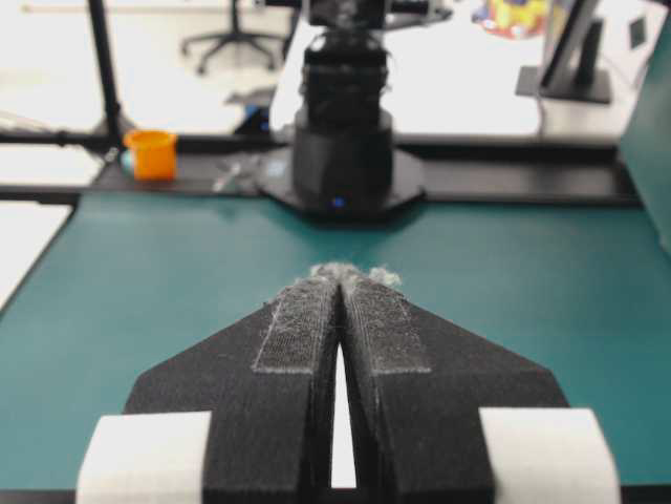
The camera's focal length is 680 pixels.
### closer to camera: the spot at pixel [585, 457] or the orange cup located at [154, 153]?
the spot at pixel [585, 457]

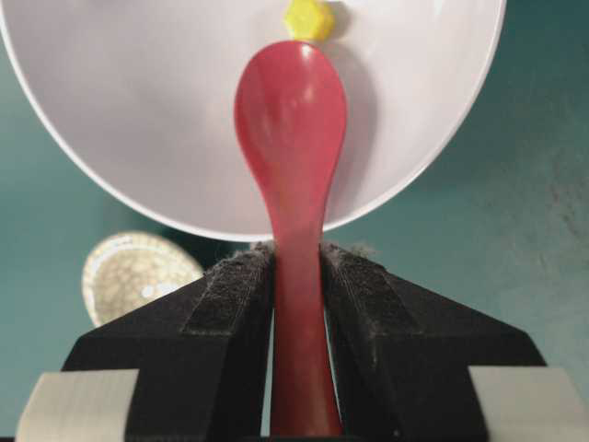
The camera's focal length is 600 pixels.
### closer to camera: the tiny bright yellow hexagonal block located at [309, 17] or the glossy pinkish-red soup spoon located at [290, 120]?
the glossy pinkish-red soup spoon

